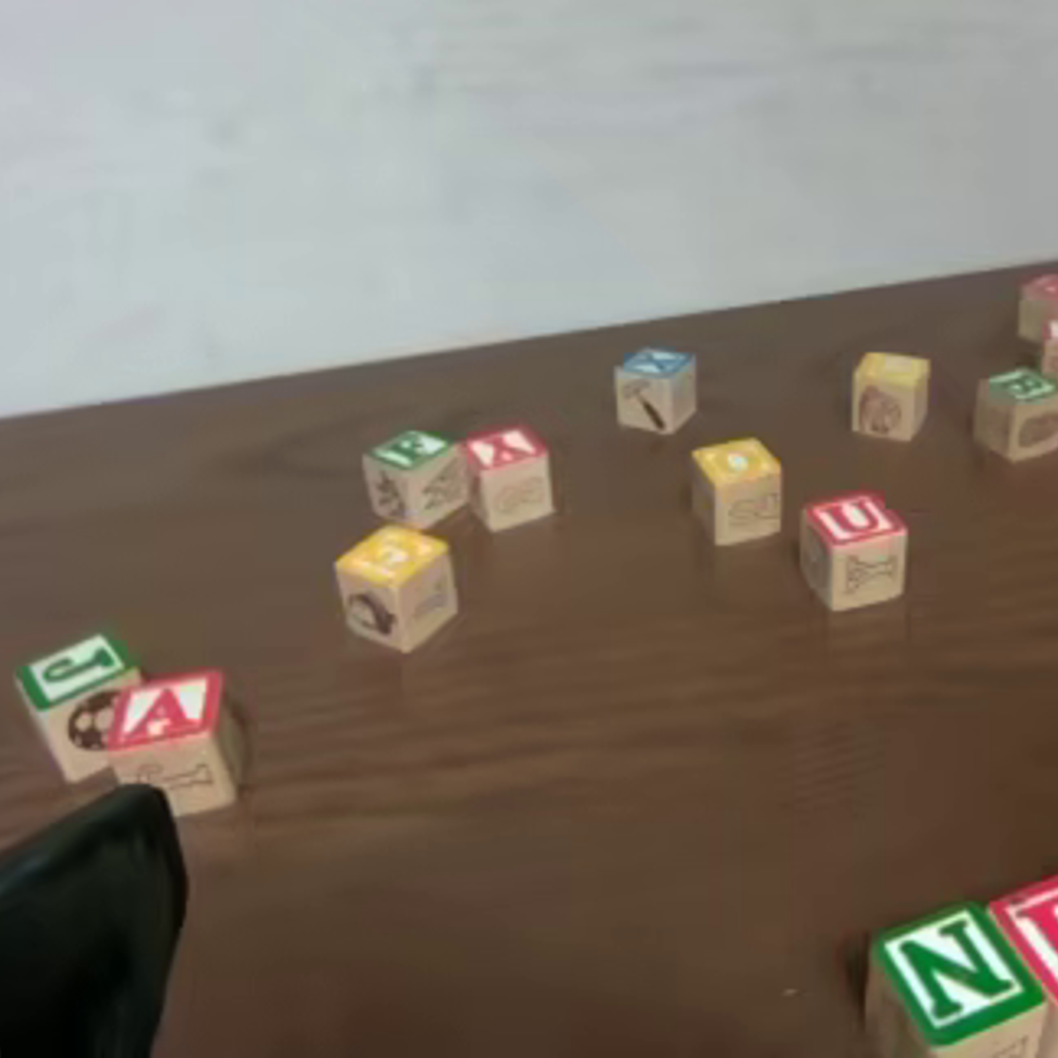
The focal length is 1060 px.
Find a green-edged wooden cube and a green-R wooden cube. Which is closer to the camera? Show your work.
Green-edged wooden cube: at (955, 997), depth ≈ 23.1 cm
Green-R wooden cube: at (70, 684), depth ≈ 32.9 cm
Comparison: 23.1 < 32.9
Closer: green-edged wooden cube
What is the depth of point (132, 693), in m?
0.324
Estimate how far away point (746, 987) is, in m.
0.267
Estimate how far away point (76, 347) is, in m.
0.560
